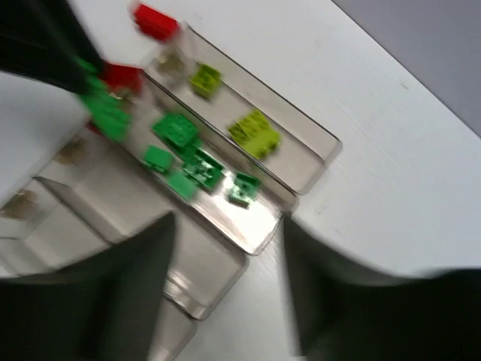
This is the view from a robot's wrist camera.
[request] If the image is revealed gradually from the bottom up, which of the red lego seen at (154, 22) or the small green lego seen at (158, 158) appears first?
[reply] The small green lego
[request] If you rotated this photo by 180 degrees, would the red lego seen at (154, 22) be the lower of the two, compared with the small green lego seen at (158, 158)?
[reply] Yes
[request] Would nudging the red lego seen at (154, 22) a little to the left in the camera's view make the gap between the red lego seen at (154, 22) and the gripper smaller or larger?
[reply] Larger
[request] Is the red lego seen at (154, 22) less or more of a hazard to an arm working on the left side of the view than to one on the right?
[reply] More
